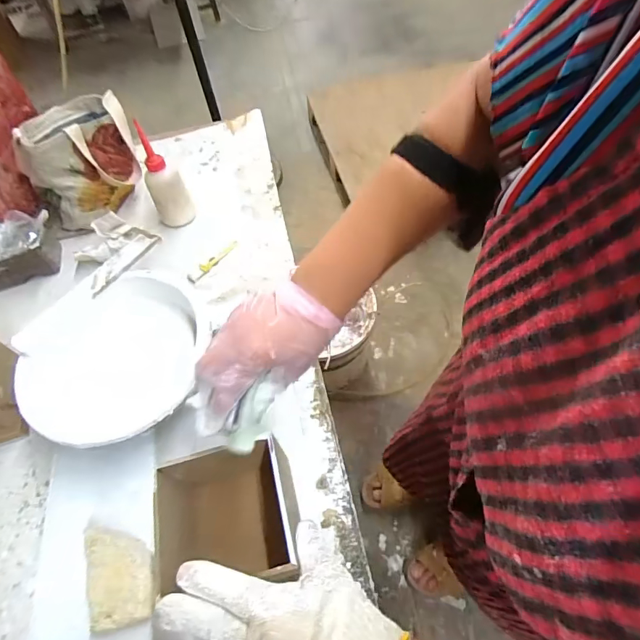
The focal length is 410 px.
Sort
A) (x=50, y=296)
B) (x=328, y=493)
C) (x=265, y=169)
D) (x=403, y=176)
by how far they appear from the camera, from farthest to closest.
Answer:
(x=265, y=169) → (x=50, y=296) → (x=328, y=493) → (x=403, y=176)

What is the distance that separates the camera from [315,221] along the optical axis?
5.520 ft

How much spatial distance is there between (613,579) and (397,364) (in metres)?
1.159

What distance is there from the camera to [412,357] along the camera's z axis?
1.306 meters

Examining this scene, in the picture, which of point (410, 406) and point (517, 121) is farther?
point (410, 406)

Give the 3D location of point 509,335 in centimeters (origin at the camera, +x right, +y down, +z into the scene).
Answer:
(8.8, 0.7, 19.1)

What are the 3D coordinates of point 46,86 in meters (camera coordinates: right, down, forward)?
(-1.436, -1.225, 2.177)

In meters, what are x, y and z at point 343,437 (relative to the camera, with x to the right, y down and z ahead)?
(0.068, 0.342, 1.214)

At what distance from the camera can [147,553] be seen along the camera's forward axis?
0.423 metres

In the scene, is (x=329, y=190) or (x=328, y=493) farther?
(x=329, y=190)

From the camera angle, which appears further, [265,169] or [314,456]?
[265,169]

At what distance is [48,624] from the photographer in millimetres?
426

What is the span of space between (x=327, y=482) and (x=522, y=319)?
35.0 centimetres

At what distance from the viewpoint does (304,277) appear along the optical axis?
1.118ft

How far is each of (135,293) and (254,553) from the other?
346 mm

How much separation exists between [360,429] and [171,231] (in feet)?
2.584

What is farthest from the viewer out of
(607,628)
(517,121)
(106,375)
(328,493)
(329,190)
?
(329,190)

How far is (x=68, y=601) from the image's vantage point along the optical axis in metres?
0.434

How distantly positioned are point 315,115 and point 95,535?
6.083 feet

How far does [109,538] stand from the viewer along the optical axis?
0.429 m

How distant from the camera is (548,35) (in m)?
0.203

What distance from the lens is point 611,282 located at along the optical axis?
0.485 ft

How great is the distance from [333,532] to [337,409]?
2.553 ft
